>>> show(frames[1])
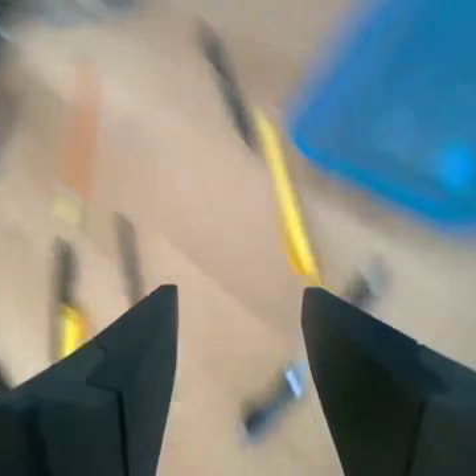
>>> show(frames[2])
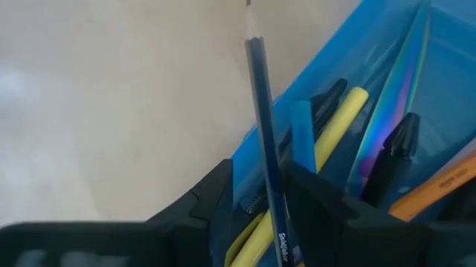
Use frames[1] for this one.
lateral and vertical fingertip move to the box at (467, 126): right: 15.5 cm, then up: 2.8 cm
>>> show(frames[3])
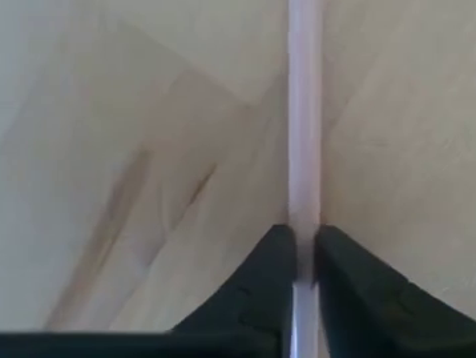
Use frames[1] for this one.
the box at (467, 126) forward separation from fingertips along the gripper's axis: 17.4 cm
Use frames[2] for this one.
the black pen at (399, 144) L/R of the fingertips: right
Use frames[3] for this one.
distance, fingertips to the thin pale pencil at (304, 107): 3.8 cm
